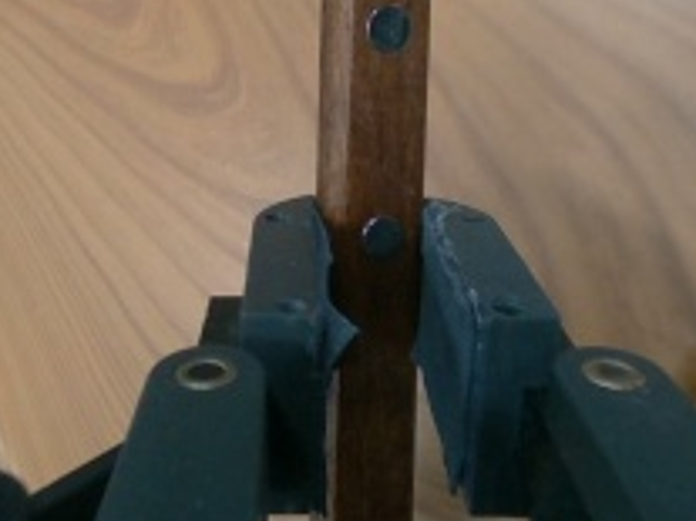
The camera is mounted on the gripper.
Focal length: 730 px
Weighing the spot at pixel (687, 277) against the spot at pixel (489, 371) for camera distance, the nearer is the spot at pixel (489, 371).
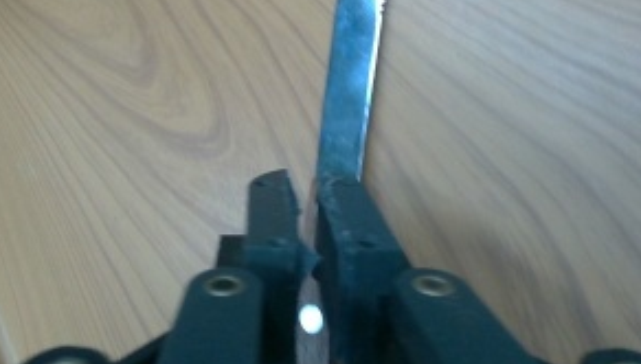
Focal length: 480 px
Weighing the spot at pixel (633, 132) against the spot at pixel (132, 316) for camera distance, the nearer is the spot at pixel (633, 132).
